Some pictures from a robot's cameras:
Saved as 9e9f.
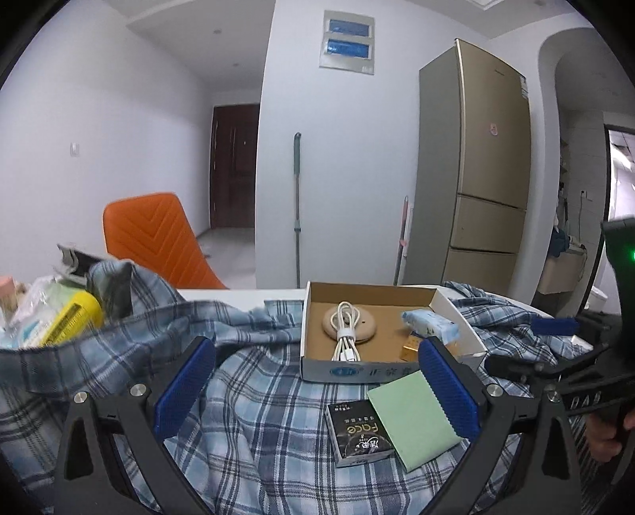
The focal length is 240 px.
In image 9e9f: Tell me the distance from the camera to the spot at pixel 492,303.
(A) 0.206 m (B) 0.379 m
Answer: B
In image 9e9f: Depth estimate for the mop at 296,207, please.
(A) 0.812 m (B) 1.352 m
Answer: B
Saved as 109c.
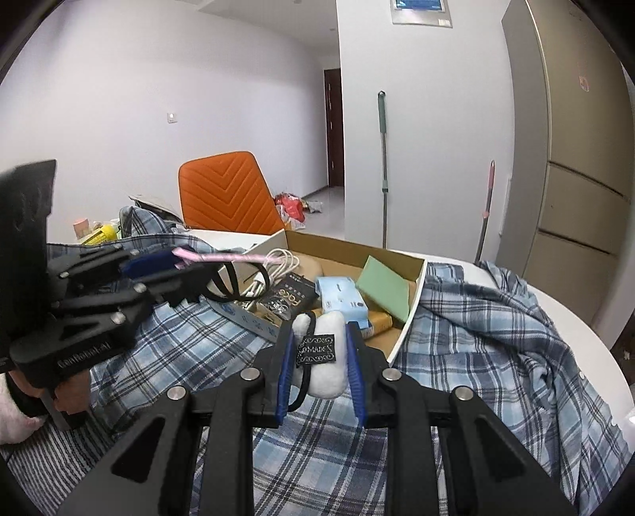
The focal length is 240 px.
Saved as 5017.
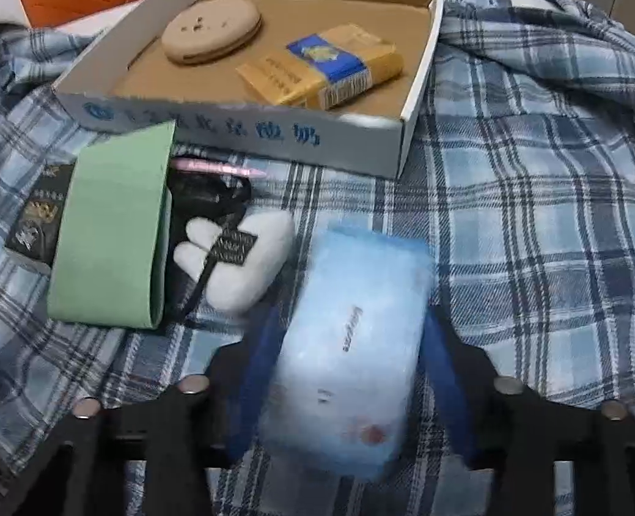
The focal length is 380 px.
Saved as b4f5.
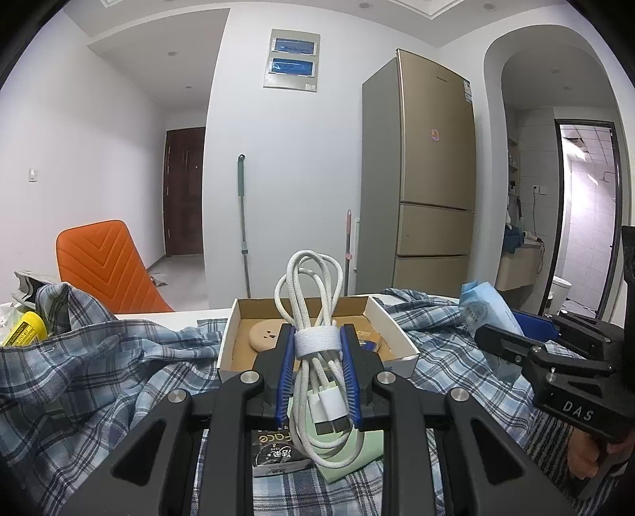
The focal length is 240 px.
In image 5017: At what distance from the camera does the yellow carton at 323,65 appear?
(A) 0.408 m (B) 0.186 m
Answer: B
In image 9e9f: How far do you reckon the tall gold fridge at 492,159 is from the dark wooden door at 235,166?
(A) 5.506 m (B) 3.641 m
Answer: B
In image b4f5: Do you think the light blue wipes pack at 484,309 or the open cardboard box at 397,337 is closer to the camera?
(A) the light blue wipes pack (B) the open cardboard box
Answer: A
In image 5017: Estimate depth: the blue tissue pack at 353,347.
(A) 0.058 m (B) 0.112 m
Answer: B
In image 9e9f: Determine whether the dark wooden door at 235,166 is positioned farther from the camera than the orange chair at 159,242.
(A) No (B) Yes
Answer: B
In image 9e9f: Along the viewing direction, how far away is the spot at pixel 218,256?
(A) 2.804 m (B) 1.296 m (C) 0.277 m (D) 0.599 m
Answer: A
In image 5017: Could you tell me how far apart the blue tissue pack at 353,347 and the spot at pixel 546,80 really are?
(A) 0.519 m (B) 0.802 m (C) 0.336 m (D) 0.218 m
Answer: D
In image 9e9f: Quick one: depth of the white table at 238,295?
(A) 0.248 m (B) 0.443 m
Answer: B
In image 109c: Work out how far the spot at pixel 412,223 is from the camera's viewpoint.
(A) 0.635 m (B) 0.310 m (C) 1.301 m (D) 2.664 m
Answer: C
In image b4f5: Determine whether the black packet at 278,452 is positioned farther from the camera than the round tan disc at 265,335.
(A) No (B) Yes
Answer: A
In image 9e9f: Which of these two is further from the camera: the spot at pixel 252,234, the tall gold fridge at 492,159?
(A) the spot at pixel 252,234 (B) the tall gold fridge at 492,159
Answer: A
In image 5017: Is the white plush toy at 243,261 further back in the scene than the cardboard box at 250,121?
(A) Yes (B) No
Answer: B
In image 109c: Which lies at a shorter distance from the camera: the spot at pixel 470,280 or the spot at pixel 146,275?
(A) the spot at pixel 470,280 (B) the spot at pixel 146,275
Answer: B
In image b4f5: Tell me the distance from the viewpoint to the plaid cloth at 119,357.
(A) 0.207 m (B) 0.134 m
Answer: A
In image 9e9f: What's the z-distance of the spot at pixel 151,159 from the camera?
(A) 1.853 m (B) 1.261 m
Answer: A
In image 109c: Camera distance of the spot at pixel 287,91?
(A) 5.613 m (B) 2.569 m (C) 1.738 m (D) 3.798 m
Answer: B
